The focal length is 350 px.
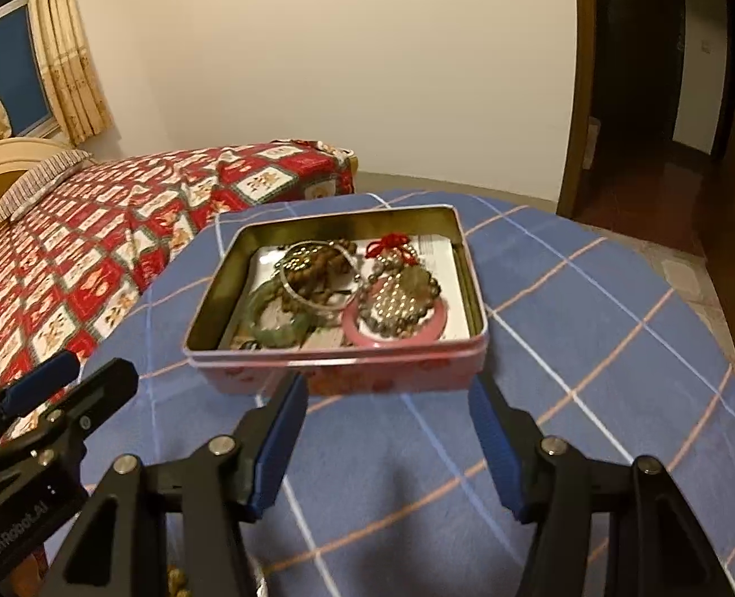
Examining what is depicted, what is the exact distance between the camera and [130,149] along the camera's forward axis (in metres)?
1.761

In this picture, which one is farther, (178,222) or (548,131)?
(548,131)

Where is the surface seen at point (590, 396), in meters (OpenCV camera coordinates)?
(0.146, 0.066, 0.187)

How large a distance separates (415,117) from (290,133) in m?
0.666

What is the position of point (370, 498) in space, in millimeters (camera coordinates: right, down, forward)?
(1, 113, 172)

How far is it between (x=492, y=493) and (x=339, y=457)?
0.092 metres

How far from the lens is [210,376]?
0.220 meters

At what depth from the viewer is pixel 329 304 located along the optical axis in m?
0.282

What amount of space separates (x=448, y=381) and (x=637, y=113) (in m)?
2.948

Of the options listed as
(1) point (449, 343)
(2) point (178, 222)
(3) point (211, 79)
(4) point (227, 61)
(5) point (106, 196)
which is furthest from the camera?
(3) point (211, 79)

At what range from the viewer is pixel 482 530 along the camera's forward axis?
0.147m

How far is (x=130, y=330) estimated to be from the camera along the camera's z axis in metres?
0.287

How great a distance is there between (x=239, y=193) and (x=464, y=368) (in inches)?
16.66

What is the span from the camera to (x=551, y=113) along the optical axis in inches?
39.64

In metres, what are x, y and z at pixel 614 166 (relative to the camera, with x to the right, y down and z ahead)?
(1.583, -0.850, 1.688)

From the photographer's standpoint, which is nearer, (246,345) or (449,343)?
(449,343)

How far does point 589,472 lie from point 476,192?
4.854ft

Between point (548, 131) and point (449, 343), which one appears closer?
point (449, 343)

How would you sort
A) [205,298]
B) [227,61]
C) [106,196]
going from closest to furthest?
[205,298]
[106,196]
[227,61]

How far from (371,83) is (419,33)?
30.7cm

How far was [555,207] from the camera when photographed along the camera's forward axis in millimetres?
1272

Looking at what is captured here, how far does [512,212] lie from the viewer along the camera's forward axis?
33.2 cm

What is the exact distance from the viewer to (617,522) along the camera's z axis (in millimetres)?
53
